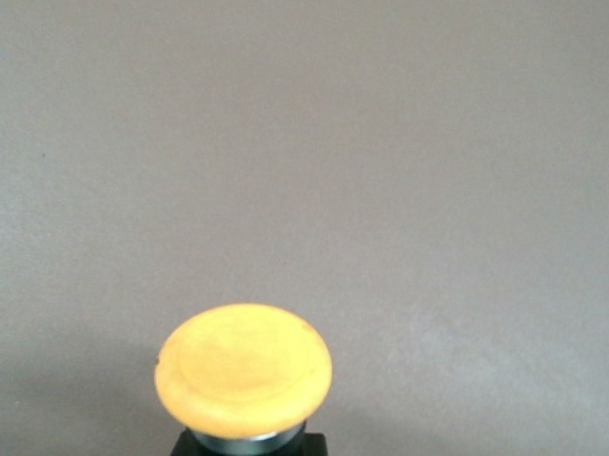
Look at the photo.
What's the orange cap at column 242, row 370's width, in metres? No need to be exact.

0.04 m

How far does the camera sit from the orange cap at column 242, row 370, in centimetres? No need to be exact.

11 cm

